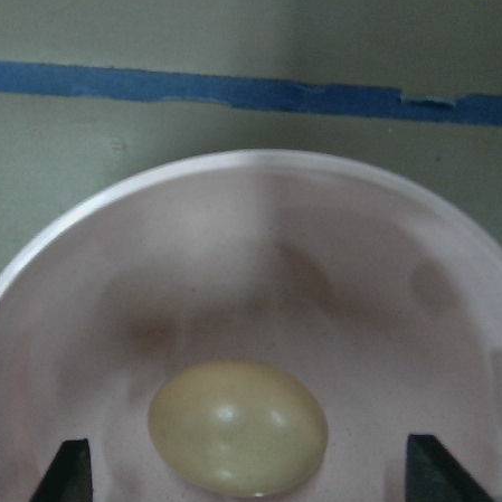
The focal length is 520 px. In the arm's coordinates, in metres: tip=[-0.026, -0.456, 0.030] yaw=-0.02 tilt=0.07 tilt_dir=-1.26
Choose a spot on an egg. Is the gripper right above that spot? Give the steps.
Egg: at (237, 426)
Spot straight below the gripper: (244, 451)
Gap right in the picture ≈ -0.002 m
Gap up in the picture ≈ 0.011 m
Picture right, in the arm's axes = (cos(yaw), sin(yaw)) = (cos(-0.02), sin(-0.02)) = (1.000, -0.020)
Picture up, in the arm's axes = (-sin(yaw), cos(yaw)) = (0.020, 1.000)
Move = gap right × picture right + gap up × picture up = -0.002 × (1.000, -0.020) + 0.011 × (0.020, 1.000) = (-0.002, 0.011) m
Goal = tip + move = (-0.026, -0.456) + (-0.002, 0.011) = (-0.028, -0.445) m
Distance to move = √((-0.002)² + 0.011²) = 0.011 m
Lined up (within 0.02 m)? 0.011 < 0.02, so yes
